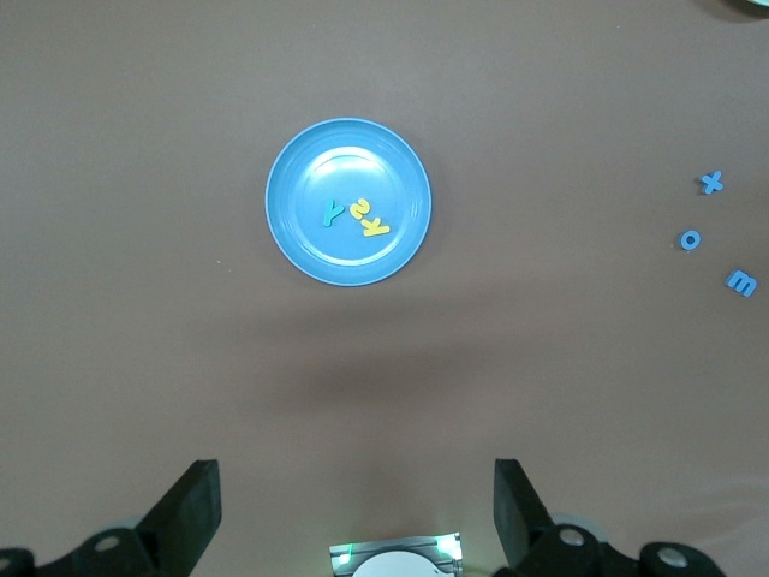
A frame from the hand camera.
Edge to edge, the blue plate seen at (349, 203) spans 19.7 centimetres.
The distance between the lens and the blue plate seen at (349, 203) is 57.2 centimetres.
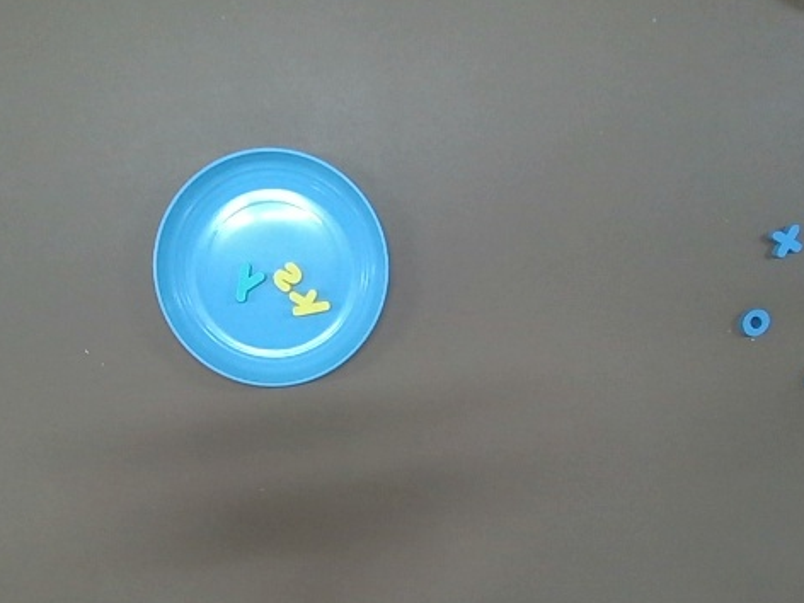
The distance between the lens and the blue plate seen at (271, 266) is 57.1 centimetres.
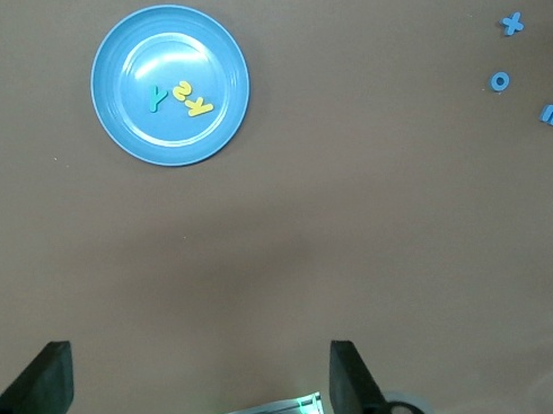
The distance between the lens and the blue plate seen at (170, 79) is 56.2 centimetres.
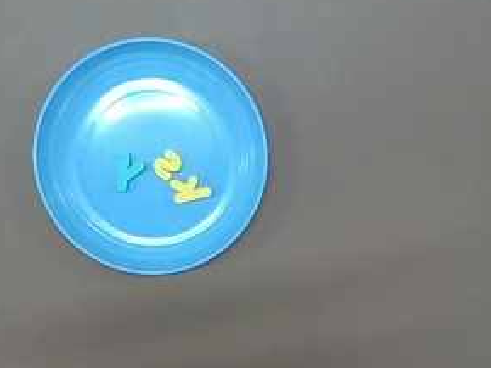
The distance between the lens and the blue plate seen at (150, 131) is 56.8 centimetres.
